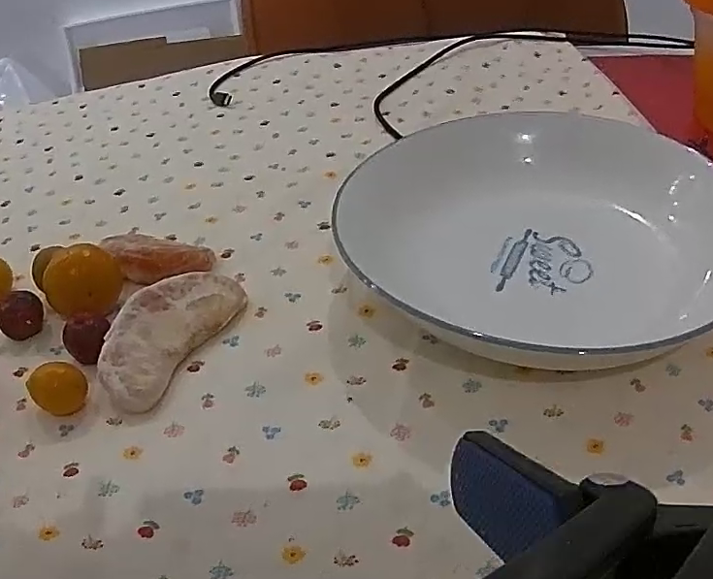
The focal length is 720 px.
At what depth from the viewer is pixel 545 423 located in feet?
0.893

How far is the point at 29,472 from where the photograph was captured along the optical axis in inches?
10.36

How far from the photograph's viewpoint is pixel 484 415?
278 millimetres

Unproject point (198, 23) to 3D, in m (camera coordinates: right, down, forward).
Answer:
(-0.383, -0.672, 1.710)

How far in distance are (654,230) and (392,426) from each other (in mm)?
180

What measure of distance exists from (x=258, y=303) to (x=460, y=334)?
0.401 ft

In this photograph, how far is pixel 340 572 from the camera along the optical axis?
225 millimetres

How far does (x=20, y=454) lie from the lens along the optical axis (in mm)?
273

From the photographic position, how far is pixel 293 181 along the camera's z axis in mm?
439

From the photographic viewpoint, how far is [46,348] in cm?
32.8

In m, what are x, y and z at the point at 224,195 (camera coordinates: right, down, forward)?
(-0.080, -0.058, 0.434)

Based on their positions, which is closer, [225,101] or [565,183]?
[565,183]

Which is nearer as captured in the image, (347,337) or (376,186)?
(347,337)

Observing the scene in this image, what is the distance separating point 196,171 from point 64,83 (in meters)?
1.550

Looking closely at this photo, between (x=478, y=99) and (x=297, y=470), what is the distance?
13.83 inches

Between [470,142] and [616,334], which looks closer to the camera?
[616,334]

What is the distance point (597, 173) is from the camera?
38.7 cm
